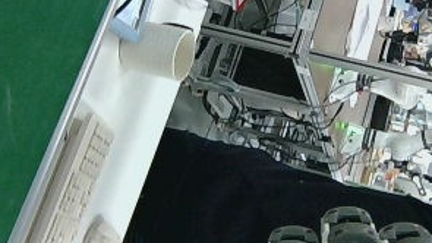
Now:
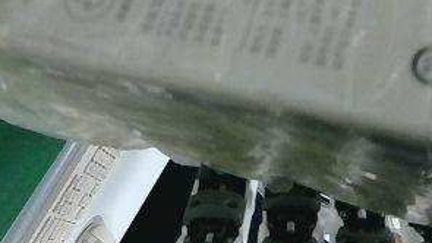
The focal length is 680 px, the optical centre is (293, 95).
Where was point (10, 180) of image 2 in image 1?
[44, 101]
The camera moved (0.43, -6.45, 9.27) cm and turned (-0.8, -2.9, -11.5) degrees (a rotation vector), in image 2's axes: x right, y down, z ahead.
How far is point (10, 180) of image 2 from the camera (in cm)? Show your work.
Same point in image 1: (44, 101)
Lens distortion: small
Corrected for the turn = (44, 101) rotated by (0.8, 2.9, 11.5) degrees = (87, 46)
Disparity in y = 46 - 180 = -134 px
Pixels from centre = 46 - 95 = -49 px
Depth = (focal length * move down - pixels from centre * move ahead) / disparity = (680 * (-6.45) - (-49) * 9.27) / (-134) = (-4386 - (-454.23)) / (-134) = -3931.77 / (-134) = 29.3 cm
